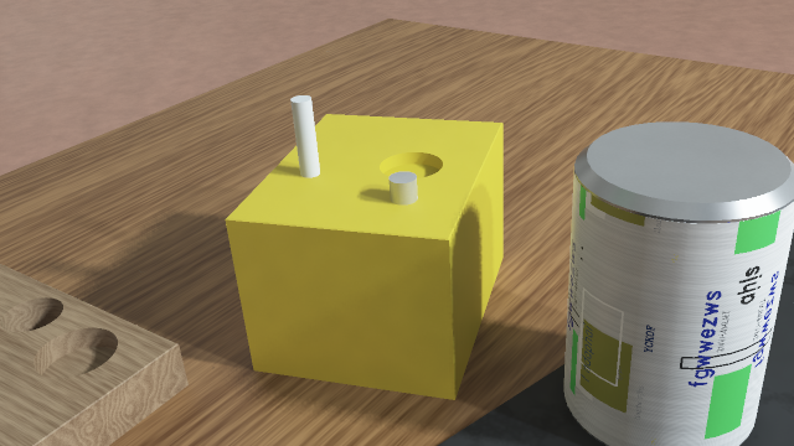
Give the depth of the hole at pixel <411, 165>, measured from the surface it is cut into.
0.6 centimetres.
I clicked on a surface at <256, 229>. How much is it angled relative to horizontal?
90 degrees.
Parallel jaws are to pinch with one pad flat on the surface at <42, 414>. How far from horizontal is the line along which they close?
90 degrees.
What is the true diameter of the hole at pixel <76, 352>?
3.5 centimetres.
